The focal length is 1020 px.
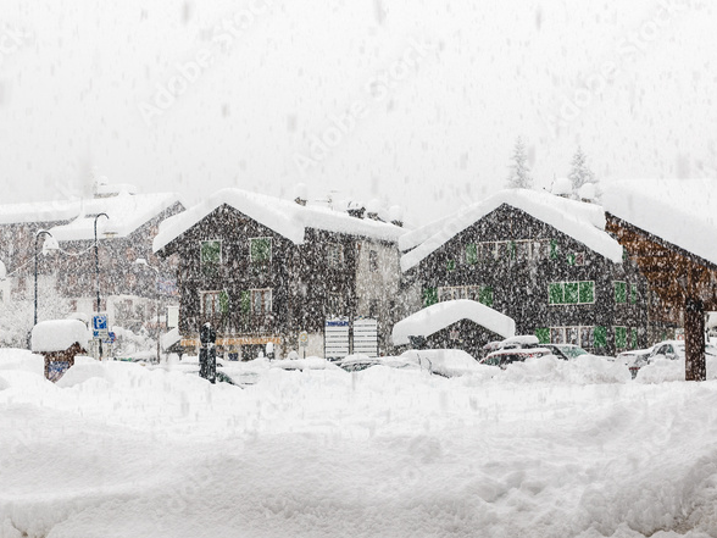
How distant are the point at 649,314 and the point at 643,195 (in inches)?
1263

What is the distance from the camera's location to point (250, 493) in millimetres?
7931

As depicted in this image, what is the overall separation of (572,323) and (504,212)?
5.99 meters

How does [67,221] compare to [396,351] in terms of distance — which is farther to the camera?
[67,221]

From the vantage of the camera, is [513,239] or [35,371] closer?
[35,371]

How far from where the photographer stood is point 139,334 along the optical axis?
58.8 meters

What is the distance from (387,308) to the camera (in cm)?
5258

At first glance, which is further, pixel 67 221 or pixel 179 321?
pixel 67 221

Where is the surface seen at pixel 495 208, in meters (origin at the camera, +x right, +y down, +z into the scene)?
(6.34, -2.82, 48.09)

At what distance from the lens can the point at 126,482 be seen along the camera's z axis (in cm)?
849

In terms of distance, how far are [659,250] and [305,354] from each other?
97.0 feet

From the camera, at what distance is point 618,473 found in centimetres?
775

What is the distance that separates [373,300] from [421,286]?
2.82m

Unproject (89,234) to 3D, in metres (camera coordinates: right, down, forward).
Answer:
(-15.73, -2.01, 58.73)

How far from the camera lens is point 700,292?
58.3ft

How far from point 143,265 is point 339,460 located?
52881mm

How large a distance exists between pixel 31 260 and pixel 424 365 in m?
37.4

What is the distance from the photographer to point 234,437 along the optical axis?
10.3 metres

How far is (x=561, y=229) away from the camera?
4683 centimetres

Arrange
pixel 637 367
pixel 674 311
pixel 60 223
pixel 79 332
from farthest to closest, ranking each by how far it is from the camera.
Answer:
1. pixel 60 223
2. pixel 674 311
3. pixel 637 367
4. pixel 79 332

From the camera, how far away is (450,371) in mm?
30365

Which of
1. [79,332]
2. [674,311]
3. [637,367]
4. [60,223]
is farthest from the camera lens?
[60,223]

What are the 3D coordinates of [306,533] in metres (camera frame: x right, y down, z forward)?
(-0.39, 1.99, 7.62)
